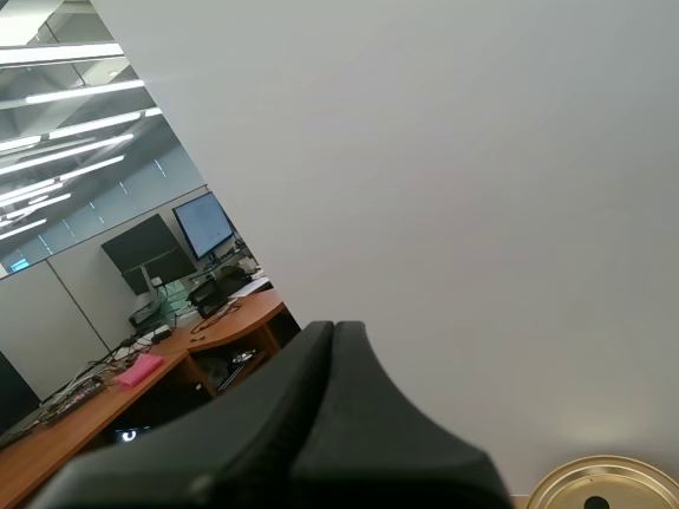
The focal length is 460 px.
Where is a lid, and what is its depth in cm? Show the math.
Location: (596, 482)
Opposite edges: (541, 482), (676, 482)
Span in pixels = 676 − 541 = 135 px
True span ≈ 13.1 cm
Distance from the camera = focal length × true span ÷ span in pixels = 460 × 13.1 ÷ 135 = 44.6 cm
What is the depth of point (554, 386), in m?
0.515
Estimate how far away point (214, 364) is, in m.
2.156
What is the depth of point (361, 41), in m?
0.427
